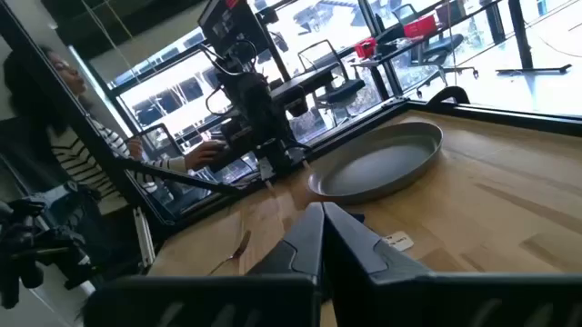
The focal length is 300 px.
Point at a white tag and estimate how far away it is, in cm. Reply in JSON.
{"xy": [401, 241], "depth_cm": 36.0}
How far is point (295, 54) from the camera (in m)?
3.067
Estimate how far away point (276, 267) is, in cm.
6.1
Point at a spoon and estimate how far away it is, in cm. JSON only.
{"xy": [239, 251], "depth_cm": 51.4}
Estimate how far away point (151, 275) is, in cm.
58.5
